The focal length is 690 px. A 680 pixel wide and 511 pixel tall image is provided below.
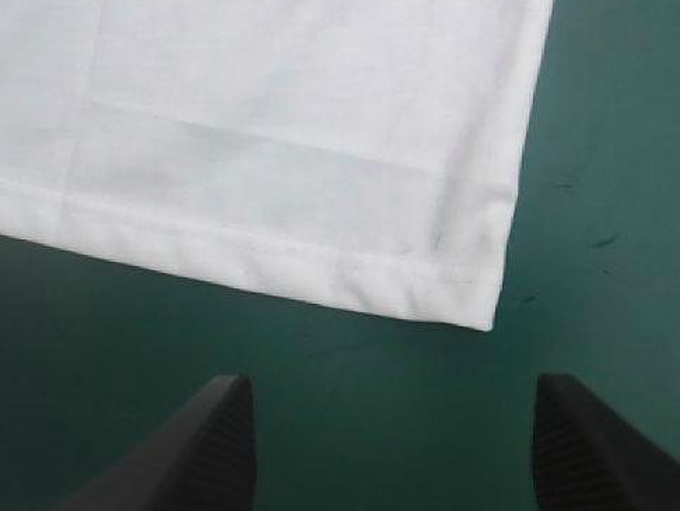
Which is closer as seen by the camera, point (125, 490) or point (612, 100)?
point (125, 490)

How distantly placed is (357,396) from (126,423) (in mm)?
88

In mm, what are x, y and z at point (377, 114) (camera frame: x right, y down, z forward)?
(13, -50, 241)

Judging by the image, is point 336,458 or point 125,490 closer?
point 125,490

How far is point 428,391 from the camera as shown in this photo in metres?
0.246

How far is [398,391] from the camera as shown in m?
0.248

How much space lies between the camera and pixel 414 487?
24.9cm

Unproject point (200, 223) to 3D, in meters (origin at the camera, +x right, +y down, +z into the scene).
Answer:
(-0.051, -0.012, 0.256)

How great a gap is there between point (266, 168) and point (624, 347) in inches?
5.51

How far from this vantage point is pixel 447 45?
23.6 cm

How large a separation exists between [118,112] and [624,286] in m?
0.191

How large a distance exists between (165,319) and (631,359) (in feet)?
0.547

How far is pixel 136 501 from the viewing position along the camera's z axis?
3.23 inches

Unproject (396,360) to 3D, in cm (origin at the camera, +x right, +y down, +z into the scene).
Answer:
(2.0, 3.8, 24.7)

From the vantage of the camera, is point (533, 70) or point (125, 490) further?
point (533, 70)

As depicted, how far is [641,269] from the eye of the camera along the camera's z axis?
23.0cm

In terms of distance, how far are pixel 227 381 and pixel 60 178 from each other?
17.7 centimetres

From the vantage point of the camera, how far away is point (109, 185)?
26.1 centimetres

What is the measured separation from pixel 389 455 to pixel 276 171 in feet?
0.361

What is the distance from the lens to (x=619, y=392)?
9.22 inches

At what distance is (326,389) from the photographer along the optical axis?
0.252 metres
